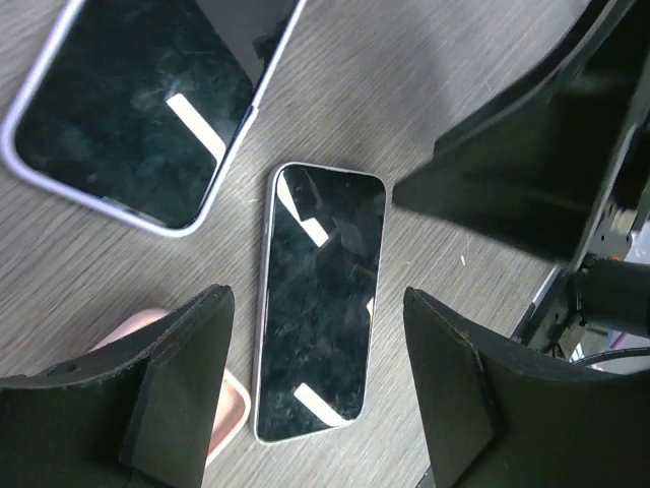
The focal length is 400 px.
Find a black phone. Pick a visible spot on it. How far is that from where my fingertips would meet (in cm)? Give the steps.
Where the fingertips would meet: at (317, 295), depth ≈ 14.9 cm
Black phone: at (323, 228), depth ≈ 21.0 cm
Forward = object depth - fingertip depth = 21.0 - 14.9 = 6.1 cm
Right of the fingertips ≈ 0.2 cm
Down from the fingertips ≈ -2.8 cm
Straight-line distance = √(forward² + right² + down²) = √(6.1² + 0.2² + (-2.8)²) = 6.7 cm
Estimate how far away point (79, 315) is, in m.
0.159
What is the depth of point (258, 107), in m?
0.191
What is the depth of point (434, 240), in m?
0.268
